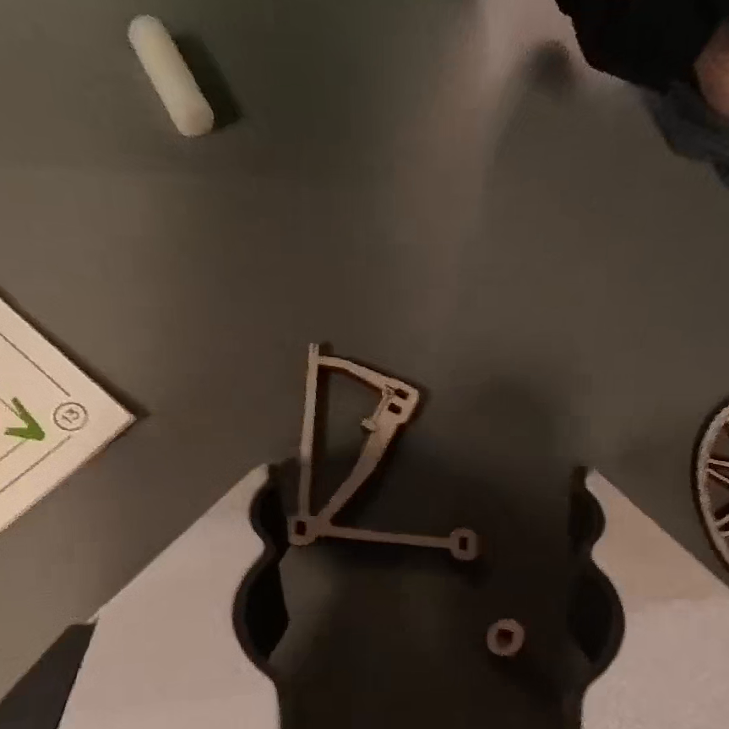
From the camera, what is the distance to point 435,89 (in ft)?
0.735

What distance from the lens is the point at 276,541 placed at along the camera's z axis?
0.408 feet

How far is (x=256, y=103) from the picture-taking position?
20.6cm

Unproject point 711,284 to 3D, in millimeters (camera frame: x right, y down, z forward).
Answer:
(108, -22, 213)

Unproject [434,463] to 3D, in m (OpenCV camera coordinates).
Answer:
(0.018, 0.026, 0.165)

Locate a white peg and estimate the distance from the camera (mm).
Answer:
[171, 74], 194 mm

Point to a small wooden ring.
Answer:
[504,636]

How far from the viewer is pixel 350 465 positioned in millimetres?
161

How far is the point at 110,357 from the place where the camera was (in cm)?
16.2

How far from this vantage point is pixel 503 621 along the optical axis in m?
0.148

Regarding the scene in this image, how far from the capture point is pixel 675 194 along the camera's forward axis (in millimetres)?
227

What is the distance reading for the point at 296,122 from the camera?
0.207 m
